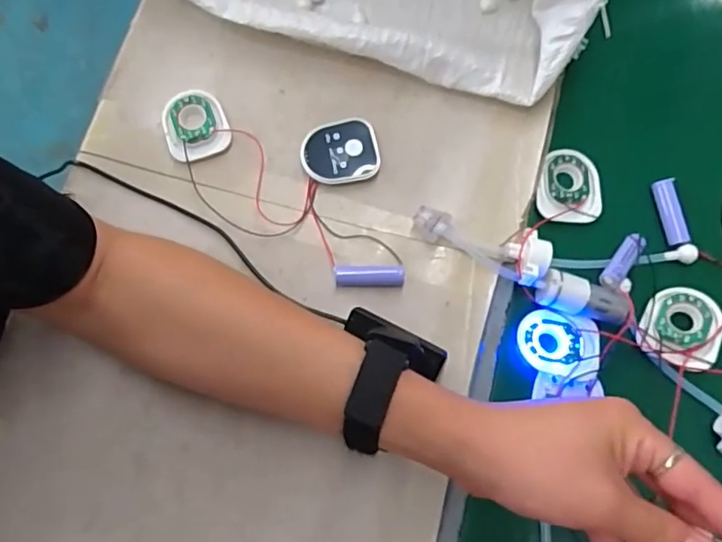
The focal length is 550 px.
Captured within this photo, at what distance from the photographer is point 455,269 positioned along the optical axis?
40.5 cm

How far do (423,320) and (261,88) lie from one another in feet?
0.733

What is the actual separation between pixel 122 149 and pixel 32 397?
196mm

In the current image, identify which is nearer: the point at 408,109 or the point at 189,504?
the point at 189,504

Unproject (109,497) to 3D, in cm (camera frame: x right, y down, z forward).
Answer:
(-17.3, 15.6, 36.5)

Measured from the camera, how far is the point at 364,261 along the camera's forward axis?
0.405 meters

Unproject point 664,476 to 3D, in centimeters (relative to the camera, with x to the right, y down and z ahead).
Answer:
(14.8, 10.0, 28.3)

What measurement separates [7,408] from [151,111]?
0.246 metres

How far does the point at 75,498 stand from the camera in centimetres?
36.3

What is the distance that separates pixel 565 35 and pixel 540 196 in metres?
0.113

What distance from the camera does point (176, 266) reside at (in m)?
0.324

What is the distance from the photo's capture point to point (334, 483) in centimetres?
37.6

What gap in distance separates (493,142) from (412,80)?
8.3cm

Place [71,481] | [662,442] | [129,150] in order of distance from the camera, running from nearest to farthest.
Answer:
1. [662,442]
2. [71,481]
3. [129,150]

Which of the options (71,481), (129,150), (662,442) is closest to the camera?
(662,442)

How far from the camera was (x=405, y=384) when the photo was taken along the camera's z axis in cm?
30.1

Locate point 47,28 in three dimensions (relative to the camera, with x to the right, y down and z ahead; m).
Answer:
(-0.812, -0.629, 1.363)

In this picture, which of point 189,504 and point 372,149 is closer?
point 189,504

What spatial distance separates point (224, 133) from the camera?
0.417m

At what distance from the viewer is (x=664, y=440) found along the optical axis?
284mm

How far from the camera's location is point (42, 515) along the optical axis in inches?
14.09

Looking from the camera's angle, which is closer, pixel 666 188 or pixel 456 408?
pixel 456 408

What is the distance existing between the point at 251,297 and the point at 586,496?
0.203 m
